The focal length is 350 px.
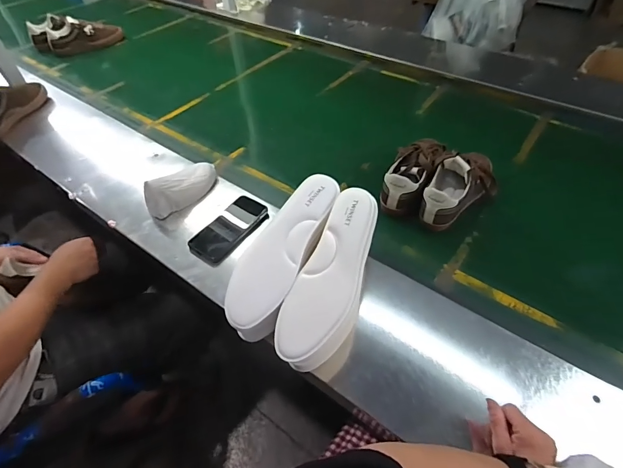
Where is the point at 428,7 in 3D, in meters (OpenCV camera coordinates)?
(0.596, -1.151, 1.793)

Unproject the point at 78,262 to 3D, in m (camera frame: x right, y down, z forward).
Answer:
(-0.477, 0.059, 0.723)

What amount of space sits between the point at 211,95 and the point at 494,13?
1252mm

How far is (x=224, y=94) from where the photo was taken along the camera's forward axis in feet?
3.620

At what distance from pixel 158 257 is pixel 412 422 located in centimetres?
51.2

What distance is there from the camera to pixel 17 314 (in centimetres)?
59.0

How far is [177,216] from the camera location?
29.64 inches

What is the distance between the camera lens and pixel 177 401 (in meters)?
1.158

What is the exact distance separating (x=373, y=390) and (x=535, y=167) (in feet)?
2.260

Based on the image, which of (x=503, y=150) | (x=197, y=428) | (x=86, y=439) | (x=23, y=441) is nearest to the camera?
(x=23, y=441)

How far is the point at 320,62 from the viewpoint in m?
1.212

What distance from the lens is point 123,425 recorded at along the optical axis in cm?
108.0

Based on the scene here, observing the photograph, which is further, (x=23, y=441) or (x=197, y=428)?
(x=197, y=428)

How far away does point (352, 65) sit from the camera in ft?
3.963

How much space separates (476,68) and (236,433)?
1.801 metres

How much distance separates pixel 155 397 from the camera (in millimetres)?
1137

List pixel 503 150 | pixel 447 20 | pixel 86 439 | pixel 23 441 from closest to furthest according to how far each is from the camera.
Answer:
pixel 23 441, pixel 503 150, pixel 86 439, pixel 447 20

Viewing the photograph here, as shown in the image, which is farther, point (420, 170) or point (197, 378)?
point (197, 378)

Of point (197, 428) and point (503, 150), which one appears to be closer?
point (503, 150)

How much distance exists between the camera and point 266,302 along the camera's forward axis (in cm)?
51.0

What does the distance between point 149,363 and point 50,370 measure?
20.8 cm

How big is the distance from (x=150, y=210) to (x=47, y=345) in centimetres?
35.3

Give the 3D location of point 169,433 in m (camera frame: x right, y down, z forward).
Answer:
(-0.452, 0.635, 1.124)
